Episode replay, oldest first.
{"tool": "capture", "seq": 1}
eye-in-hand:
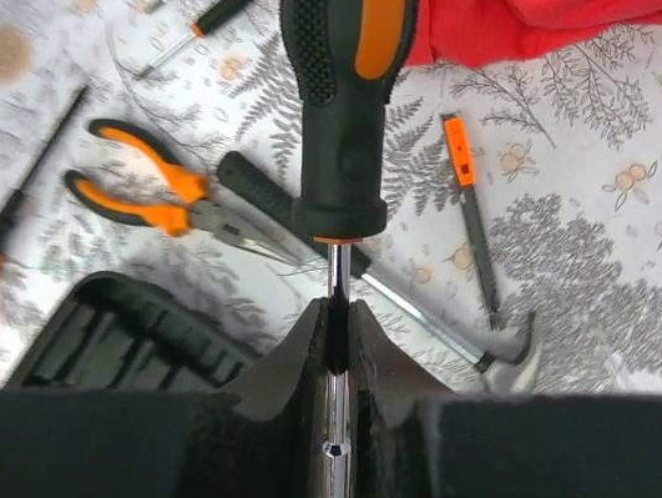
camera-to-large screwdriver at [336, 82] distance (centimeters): 10.9
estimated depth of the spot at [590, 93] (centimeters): 26.3
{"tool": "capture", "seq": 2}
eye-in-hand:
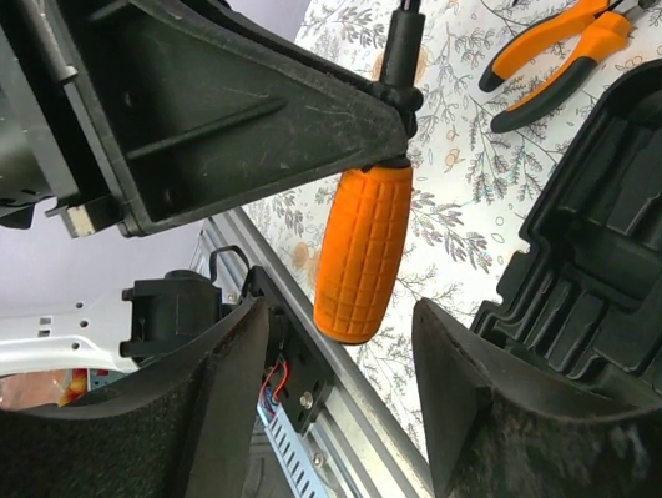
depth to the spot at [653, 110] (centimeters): 24.0
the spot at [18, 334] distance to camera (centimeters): 38.4
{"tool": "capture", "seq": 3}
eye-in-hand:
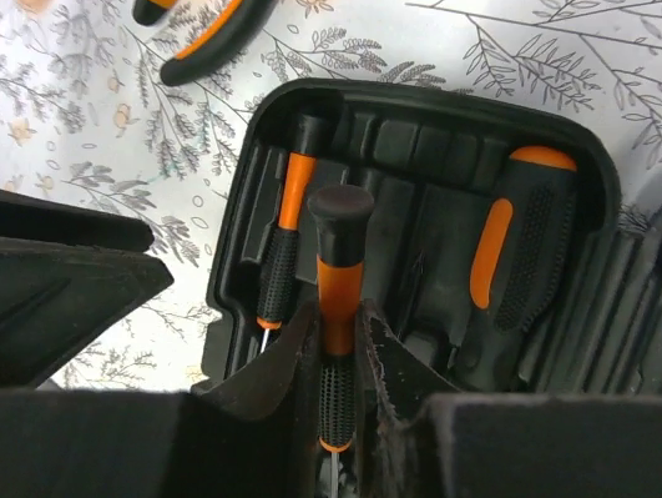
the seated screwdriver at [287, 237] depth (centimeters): 20.8
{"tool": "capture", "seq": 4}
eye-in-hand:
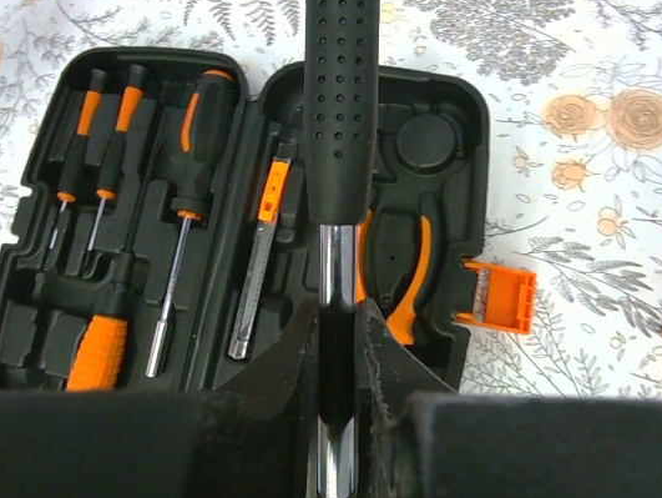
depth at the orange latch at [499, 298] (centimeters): 28.3
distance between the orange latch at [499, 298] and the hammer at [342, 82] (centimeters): 20.5
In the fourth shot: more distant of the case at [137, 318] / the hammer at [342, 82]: case
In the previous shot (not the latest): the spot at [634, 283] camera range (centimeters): 15.1
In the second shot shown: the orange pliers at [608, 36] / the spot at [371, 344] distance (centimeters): 26.4
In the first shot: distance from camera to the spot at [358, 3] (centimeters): 10.0
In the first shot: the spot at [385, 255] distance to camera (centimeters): 27.9
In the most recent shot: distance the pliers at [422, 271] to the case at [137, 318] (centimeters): 18.1
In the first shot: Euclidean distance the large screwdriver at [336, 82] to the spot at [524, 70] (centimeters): 20.4
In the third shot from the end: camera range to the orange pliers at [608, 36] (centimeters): 26.2
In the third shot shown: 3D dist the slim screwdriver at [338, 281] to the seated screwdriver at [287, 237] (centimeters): 8.7
